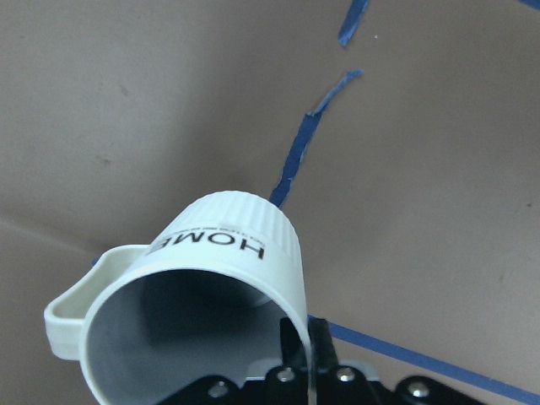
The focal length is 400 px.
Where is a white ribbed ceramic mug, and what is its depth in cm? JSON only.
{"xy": [175, 339], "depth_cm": 18.6}
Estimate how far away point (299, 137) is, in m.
0.247
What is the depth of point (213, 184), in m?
0.254
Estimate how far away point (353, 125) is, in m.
0.246
